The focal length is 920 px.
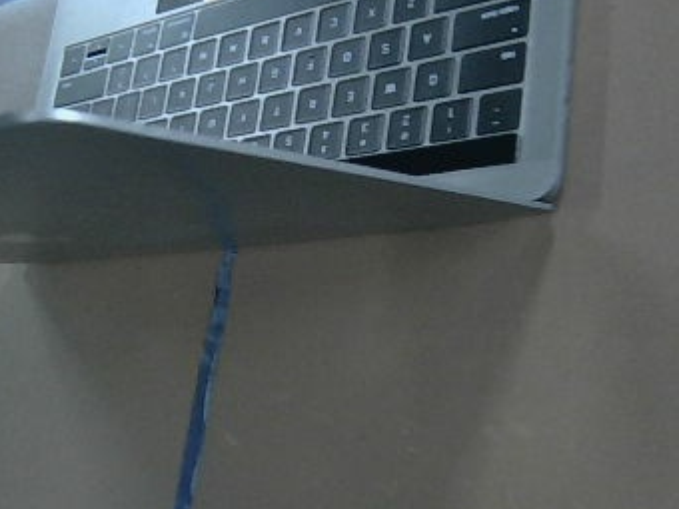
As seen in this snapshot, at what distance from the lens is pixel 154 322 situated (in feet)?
1.362

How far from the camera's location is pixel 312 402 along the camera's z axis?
351mm

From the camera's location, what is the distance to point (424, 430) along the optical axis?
0.320m

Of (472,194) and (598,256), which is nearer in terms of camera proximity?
(472,194)

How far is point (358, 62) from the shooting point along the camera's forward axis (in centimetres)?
38.4

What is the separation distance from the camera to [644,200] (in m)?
0.303

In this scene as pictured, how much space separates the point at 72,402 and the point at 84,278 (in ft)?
0.206

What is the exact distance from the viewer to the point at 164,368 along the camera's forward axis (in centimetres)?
40.2

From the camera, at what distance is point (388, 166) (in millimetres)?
357

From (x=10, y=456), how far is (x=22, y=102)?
213mm

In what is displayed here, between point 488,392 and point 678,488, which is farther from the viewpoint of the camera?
point 488,392

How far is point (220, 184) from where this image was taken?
216 millimetres

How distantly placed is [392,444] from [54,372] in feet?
0.647

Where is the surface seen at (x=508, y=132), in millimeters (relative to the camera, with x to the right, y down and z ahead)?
(60, -43, 332)

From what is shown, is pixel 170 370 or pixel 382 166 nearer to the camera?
pixel 382 166

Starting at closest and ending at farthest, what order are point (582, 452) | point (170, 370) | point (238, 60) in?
1. point (582, 452)
2. point (170, 370)
3. point (238, 60)

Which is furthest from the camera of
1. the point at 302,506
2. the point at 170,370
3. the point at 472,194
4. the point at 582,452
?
the point at 170,370

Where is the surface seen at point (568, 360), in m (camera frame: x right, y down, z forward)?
(0.074, 0.034, 0.299)

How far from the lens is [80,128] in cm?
15.2

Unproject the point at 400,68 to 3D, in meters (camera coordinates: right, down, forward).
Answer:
(0.024, -0.073, 0.371)

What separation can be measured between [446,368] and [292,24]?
17.9 centimetres

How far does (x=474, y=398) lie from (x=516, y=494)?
0.035 meters

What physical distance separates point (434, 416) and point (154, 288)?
16.2 cm
